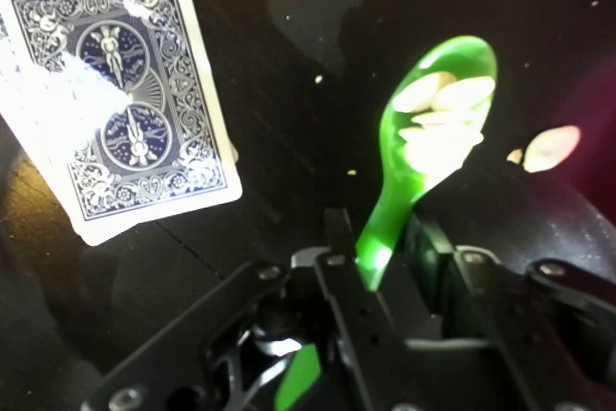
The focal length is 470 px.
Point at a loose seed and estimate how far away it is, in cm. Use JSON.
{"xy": [552, 148], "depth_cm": 17.0}
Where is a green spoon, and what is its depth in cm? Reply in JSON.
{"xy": [395, 201], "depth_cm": 15.7}
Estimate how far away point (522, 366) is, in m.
0.079
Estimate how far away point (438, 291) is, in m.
0.137
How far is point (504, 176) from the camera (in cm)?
17.2
